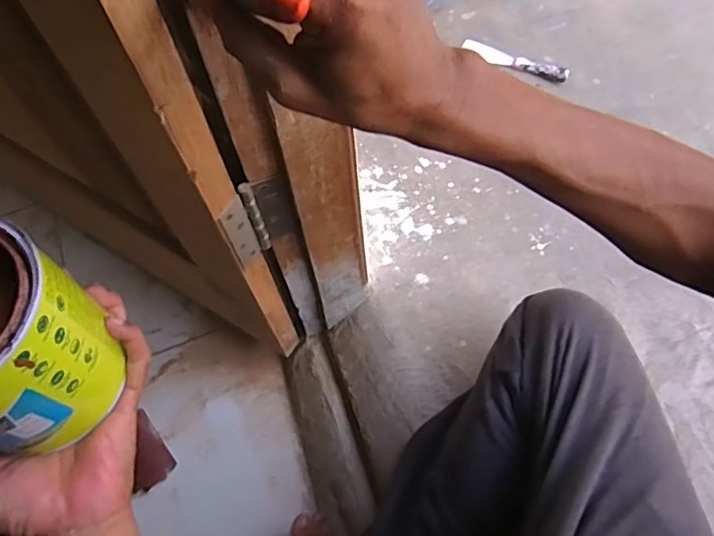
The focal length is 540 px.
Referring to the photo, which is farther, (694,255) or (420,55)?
(694,255)

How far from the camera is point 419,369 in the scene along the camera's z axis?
72.6 cm

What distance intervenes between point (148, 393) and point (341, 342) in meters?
0.32

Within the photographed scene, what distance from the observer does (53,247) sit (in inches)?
39.55

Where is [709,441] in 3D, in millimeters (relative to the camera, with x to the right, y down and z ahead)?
(440, 215, 698)

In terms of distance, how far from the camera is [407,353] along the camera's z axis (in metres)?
0.74

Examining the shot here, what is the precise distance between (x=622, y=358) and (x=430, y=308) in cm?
26.0

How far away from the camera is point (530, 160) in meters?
0.28

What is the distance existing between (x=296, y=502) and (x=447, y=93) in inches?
27.12

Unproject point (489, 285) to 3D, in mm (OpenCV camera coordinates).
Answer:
(196, 24, 811)

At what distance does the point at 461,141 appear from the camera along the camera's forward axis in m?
0.28

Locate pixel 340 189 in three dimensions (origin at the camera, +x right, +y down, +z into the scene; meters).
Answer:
(-0.016, -0.079, 0.538)

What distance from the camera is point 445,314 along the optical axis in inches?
30.16

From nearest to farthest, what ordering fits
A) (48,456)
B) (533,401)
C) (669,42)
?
(48,456) → (533,401) → (669,42)

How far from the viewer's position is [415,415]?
2.284ft

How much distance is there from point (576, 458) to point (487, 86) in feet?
1.34

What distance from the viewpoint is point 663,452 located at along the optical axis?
53.9cm

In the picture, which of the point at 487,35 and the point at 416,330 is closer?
the point at 416,330

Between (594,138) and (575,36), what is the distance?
2.920ft

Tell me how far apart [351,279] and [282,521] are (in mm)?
368

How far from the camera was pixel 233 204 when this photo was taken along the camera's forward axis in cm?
49.5

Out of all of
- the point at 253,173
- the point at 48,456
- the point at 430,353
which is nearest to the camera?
the point at 48,456

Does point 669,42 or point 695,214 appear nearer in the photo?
point 695,214
